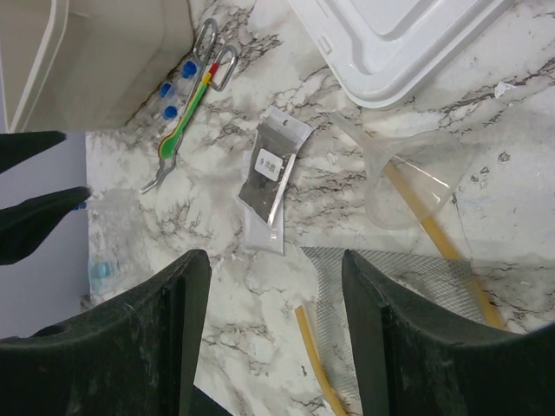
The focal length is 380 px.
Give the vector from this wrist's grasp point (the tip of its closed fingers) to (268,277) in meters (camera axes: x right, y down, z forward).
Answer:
(-0.007, 0.045, 0.203)

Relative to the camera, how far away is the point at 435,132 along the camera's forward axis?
22.8 cm

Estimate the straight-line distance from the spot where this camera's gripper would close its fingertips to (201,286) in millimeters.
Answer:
30

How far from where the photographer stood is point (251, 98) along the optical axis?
358mm

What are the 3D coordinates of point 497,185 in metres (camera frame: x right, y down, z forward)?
(0.122, -0.012, 0.204)

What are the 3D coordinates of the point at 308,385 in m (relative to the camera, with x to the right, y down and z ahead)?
(0.027, 0.152, 0.320)

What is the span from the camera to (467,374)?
0.048 m

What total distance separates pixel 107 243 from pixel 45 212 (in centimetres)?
39.8

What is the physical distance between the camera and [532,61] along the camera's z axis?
19.0cm

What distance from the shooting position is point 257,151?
1.110 feet

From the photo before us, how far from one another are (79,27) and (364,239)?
1.009 ft

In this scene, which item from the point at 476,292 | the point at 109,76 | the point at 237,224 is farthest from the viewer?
the point at 109,76

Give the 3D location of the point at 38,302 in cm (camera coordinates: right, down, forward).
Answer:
(-46.9, 18.5, 74.3)

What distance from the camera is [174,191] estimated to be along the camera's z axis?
478 mm

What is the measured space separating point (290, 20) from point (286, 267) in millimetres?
211

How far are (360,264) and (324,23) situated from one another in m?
0.213

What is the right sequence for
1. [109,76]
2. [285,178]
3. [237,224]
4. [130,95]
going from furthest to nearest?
[130,95], [109,76], [237,224], [285,178]

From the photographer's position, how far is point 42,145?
30.3 centimetres

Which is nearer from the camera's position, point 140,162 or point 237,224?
point 237,224

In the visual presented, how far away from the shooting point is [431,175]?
0.230 meters

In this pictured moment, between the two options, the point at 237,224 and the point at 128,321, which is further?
the point at 237,224

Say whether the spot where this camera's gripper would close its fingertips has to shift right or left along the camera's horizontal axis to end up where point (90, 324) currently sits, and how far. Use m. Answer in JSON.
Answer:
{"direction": "left", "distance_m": 0.037}

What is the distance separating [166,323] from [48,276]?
786 mm

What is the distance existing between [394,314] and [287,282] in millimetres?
255

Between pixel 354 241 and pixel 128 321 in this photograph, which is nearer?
pixel 128 321

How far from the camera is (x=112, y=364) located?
0.068m

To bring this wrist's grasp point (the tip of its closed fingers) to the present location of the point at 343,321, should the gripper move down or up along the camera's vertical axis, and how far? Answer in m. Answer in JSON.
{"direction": "down", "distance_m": 0.068}
